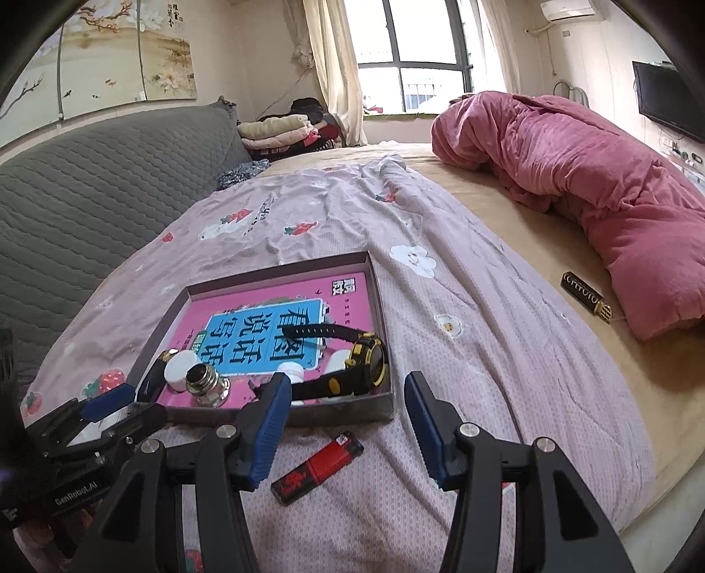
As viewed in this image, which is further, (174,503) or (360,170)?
(360,170)

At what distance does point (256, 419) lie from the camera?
0.084 m

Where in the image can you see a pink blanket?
[595, 176]

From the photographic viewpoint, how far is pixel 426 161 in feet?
3.249

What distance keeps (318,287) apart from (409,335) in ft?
0.502

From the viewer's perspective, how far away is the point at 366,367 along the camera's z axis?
7.36 inches

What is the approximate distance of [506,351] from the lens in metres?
0.241

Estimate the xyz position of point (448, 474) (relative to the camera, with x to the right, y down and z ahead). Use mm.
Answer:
(28, 47, 63)

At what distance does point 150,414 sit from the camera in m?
0.135

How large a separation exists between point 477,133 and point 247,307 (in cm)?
77.8

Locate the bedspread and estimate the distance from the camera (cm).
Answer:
[463, 309], 30.1 cm

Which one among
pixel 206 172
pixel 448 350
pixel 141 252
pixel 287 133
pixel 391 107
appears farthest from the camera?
pixel 391 107

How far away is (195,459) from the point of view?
64 mm

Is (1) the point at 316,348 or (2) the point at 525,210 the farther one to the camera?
(2) the point at 525,210

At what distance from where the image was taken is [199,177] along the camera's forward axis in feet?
3.603

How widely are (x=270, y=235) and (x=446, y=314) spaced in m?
0.409

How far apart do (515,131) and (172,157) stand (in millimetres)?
1338

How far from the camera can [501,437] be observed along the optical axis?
179mm

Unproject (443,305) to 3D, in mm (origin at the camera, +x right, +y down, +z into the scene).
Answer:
(110, -4, 305)
